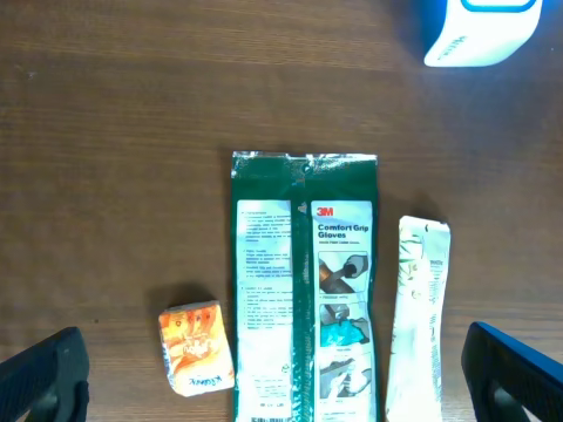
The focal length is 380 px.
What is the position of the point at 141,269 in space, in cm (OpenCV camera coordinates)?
(-13.0, 5.4, 35.2)

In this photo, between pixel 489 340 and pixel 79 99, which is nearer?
pixel 489 340

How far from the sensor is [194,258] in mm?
358

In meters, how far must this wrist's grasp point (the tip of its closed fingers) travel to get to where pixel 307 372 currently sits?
0.274

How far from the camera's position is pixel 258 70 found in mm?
376

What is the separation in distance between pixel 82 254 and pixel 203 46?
22.9 centimetres

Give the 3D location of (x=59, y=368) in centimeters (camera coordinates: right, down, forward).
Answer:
(-4.9, 3.5, 8.3)

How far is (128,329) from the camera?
0.347 m

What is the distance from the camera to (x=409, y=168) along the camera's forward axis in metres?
0.388

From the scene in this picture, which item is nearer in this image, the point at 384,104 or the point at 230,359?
the point at 230,359

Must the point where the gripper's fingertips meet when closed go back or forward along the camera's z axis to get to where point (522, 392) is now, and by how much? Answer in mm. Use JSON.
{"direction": "back", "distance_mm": 21}

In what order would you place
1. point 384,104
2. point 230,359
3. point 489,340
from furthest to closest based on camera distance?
point 384,104 → point 230,359 → point 489,340

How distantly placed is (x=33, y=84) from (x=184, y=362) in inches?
11.44

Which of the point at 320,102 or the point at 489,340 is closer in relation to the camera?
the point at 489,340

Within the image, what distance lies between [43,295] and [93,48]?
9.26 inches

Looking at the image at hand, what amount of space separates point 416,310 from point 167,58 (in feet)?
1.084

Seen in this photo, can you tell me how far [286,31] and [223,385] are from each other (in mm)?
341

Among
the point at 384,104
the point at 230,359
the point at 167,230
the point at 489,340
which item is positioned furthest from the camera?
the point at 384,104

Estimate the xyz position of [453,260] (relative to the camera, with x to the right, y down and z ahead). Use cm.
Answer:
(17.5, 5.1, 38.7)

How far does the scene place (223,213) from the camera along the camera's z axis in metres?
0.364

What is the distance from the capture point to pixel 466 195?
393 mm

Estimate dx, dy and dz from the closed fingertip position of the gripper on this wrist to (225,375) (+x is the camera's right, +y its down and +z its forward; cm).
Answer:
(-4.7, 10.9, 23.4)

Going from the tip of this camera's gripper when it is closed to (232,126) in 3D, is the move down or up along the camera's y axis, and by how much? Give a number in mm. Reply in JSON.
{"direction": "up", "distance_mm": 116}

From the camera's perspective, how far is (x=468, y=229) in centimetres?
39.1

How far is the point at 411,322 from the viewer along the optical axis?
33.9 cm

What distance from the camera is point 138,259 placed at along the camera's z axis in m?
0.352

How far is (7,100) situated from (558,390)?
1.422 ft
